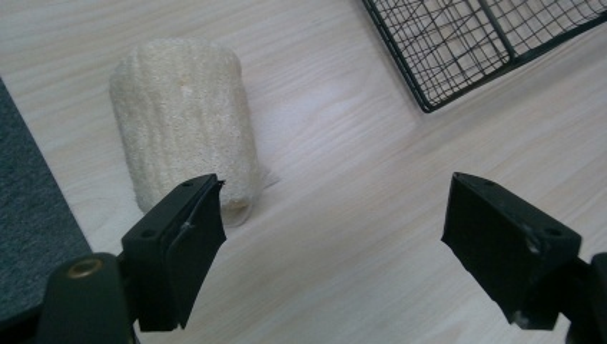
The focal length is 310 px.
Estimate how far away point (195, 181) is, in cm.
9.3
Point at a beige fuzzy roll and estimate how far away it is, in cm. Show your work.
Position in the image: (178, 95)
Edge pixels: (123, 141), (249, 117)
Size in pixels = √((249 - 123)² + (141 - 117)²) = 128 px
Physical size ≈ 5.8 cm
Depth = focal length · physical size / size in pixels = 310 · 5.8 / 128 = 14.0 cm
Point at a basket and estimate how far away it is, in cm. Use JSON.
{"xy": [458, 40], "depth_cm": 23.7}
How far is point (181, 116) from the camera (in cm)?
13.5
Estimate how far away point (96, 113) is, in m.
0.185
